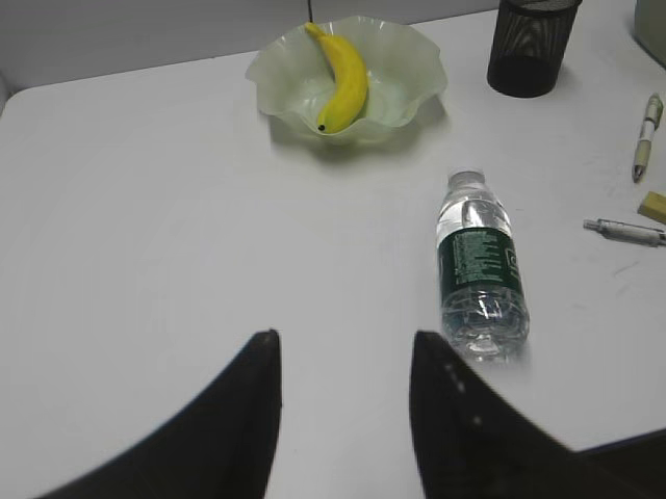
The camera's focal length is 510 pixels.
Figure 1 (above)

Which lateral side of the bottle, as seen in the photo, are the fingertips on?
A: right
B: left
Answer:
B: left
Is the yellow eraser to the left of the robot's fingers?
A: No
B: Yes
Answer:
A: No
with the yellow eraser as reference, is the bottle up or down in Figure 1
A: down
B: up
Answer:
A: down
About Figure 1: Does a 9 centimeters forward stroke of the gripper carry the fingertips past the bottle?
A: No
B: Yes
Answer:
A: No
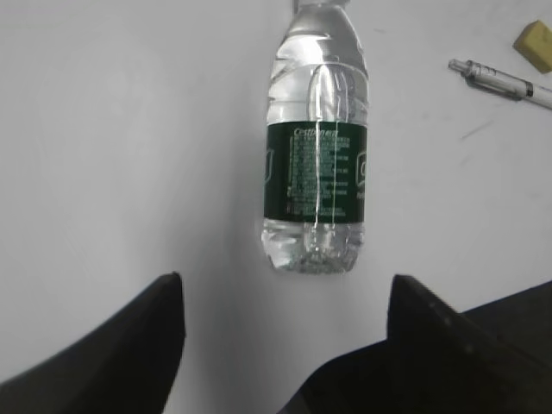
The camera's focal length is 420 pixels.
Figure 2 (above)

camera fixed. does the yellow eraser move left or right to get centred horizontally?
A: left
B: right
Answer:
A: left
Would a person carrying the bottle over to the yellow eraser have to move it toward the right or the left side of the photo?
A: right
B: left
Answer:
A: right
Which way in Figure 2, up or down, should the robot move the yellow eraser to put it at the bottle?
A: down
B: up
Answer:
A: down
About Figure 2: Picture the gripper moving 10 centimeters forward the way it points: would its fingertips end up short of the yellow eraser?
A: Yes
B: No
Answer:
A: Yes
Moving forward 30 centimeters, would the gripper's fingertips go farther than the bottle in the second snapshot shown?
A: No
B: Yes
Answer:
B: Yes
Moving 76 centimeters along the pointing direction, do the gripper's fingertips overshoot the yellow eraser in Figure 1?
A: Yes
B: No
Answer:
A: Yes
